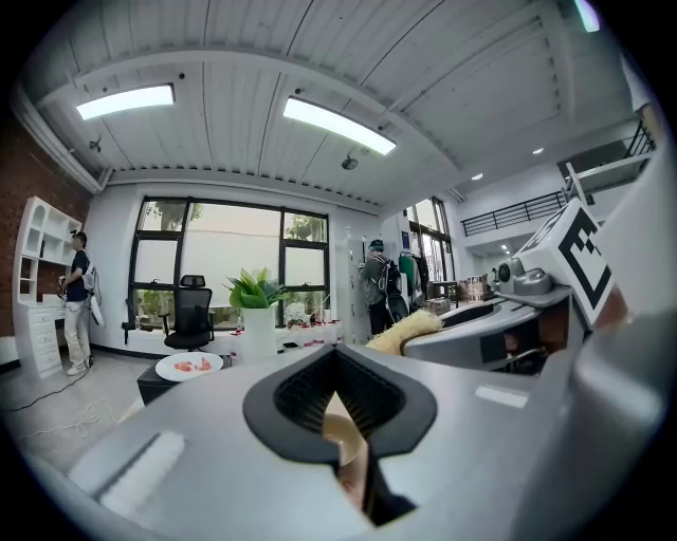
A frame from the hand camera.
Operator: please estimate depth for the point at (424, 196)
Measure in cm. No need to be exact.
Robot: 266 centimeters
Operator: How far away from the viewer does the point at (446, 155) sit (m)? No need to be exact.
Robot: 1.74 meters
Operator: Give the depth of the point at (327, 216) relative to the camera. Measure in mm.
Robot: 3363 millimeters
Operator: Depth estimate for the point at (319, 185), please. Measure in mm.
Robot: 2819 millimeters
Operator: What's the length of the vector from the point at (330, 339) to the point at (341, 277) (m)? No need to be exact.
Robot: 1.06 meters
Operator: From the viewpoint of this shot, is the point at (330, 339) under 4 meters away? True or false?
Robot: true
